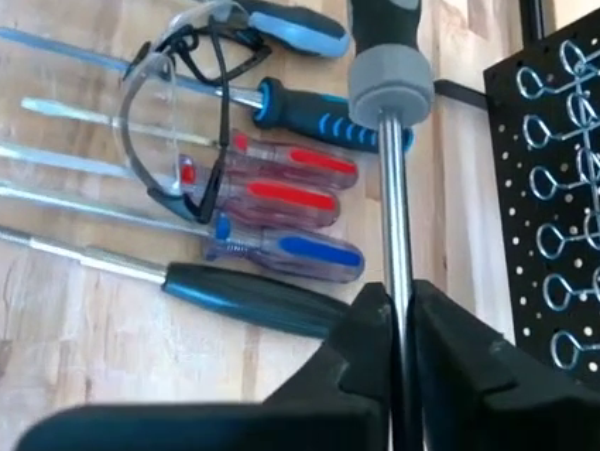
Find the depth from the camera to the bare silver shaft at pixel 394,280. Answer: 3.8 inches
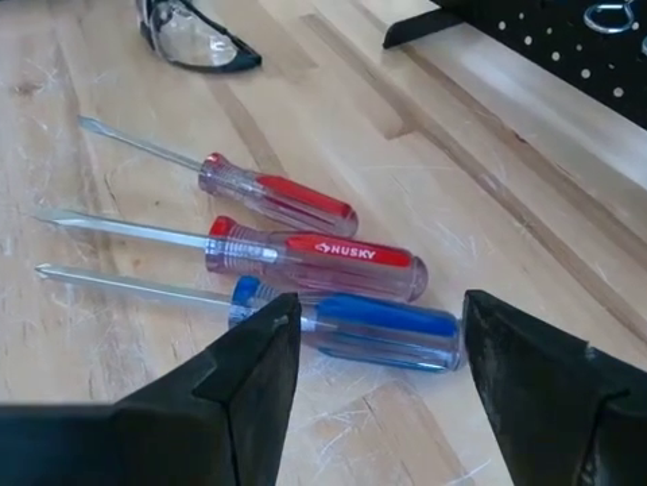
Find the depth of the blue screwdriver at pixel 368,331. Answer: 7.4 inches
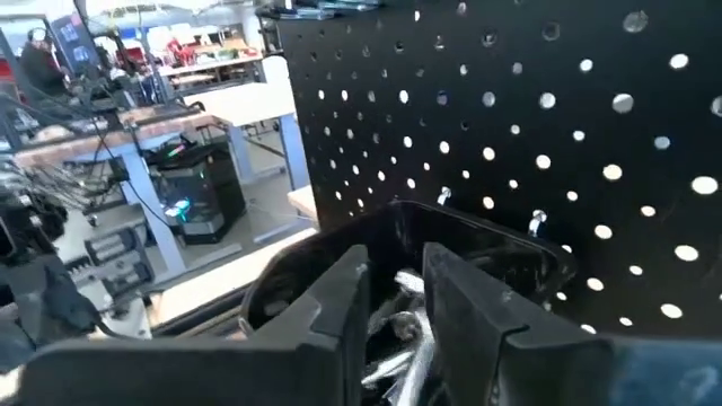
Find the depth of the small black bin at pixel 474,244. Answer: 6.9 inches
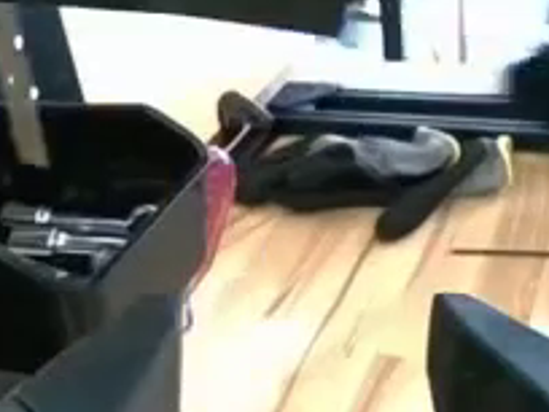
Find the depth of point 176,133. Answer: 12.4 inches
